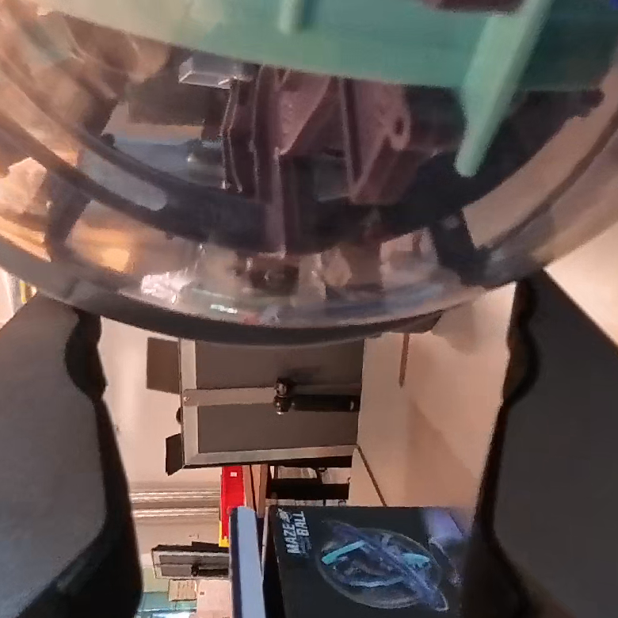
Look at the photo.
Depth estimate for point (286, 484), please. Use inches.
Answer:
about 161.2 inches
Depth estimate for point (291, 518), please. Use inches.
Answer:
about 21.2 inches
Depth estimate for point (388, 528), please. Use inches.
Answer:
about 21.2 inches
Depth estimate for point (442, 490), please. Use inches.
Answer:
about 23.2 inches
